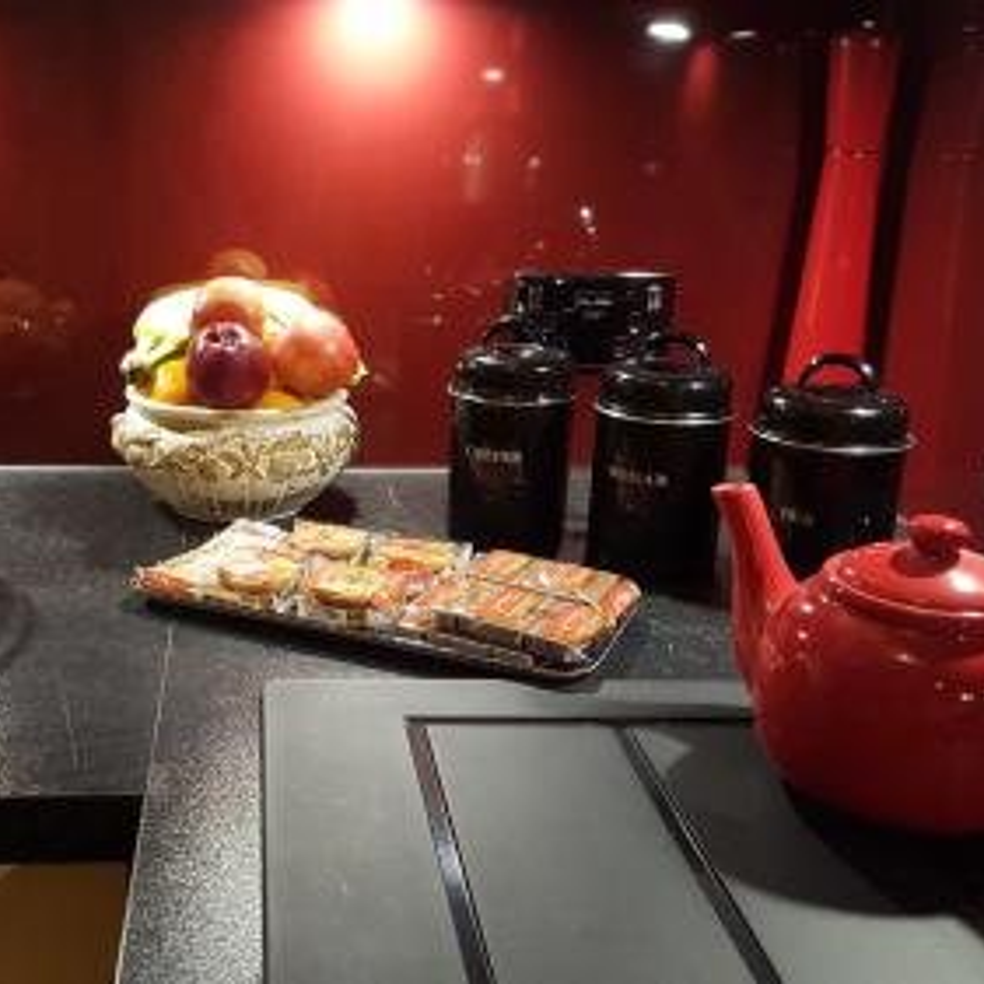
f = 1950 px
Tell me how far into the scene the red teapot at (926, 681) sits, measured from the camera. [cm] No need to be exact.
It's 96 centimetres away.
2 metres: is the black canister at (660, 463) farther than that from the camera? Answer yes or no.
no
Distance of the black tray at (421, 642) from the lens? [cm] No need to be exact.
125 centimetres, roughly.
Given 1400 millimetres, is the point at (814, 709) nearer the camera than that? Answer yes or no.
yes
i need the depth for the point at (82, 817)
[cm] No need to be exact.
About 110 centimetres from the camera.
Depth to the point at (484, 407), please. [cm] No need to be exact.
Roughly 141 centimetres from the viewpoint.
